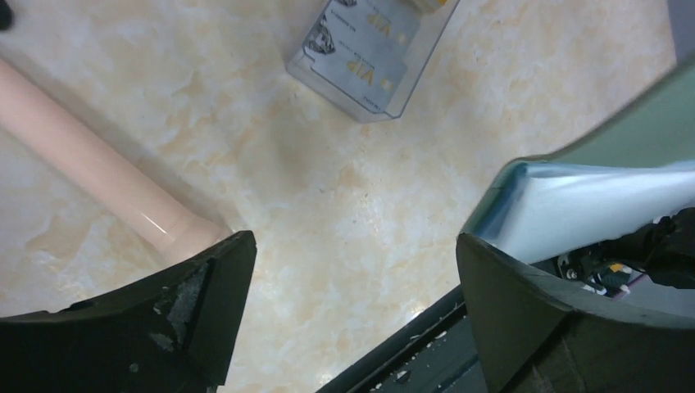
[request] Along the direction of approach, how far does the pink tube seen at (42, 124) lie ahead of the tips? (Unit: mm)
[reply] Roughly 99 mm ahead of the tips.
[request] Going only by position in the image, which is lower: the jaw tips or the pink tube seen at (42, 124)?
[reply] In the image, the jaw tips appear lower than the pink tube seen at (42, 124).
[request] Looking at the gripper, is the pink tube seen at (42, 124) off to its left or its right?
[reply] Left.
